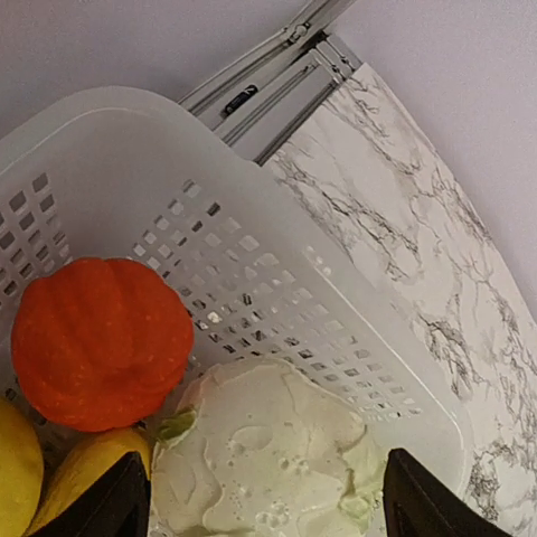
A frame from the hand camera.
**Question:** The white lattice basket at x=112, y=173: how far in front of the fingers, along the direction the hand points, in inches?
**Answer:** 3.1in.

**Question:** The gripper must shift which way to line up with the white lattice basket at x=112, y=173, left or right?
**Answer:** Left.

